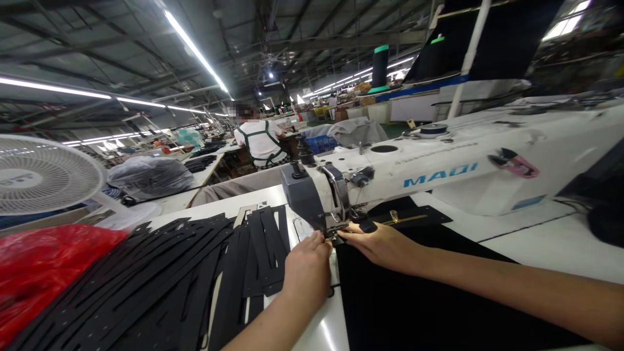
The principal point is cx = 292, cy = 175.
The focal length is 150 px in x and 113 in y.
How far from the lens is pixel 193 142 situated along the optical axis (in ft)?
7.711

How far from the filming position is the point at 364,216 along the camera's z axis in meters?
0.208

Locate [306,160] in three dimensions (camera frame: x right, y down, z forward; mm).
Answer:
(18, -26, 198)

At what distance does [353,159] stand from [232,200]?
0.487 m

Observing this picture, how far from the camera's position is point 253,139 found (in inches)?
53.46

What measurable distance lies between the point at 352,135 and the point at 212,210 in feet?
4.300

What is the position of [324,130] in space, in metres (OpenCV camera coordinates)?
(0.364, -0.689, 1.735)

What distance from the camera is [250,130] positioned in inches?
53.43

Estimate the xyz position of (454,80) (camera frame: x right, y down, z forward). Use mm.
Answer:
(466, -366, 437)

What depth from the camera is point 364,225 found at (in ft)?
0.615

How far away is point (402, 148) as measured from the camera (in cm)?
18.5

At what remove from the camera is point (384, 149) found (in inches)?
7.60

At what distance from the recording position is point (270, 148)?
1.378 metres

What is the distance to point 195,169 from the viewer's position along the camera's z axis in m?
1.254
